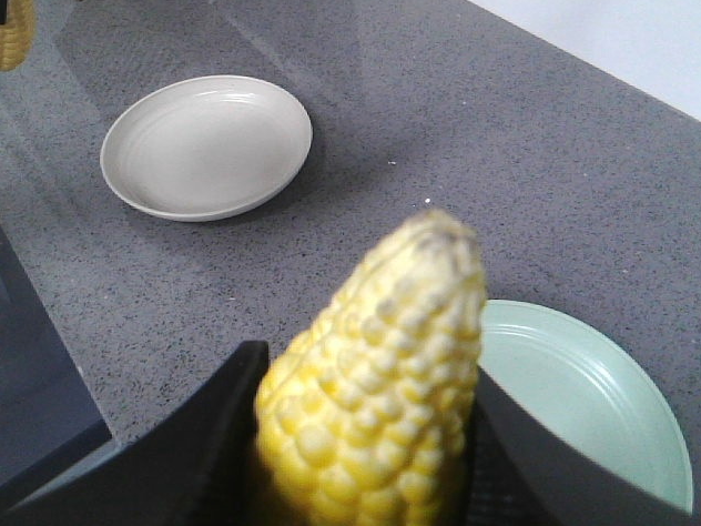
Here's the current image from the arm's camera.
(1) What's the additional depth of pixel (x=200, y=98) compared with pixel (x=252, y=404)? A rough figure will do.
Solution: Roughly 478 millimeters
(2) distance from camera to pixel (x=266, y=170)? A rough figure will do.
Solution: Roughly 514 millimeters
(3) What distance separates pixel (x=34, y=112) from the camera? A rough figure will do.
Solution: Roughly 596 millimeters
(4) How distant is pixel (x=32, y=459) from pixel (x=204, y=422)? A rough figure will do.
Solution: Roughly 366 millimeters
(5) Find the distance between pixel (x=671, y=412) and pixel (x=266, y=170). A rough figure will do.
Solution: Roughly 371 millimeters
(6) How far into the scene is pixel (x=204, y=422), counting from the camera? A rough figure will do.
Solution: Roughly 84 millimeters
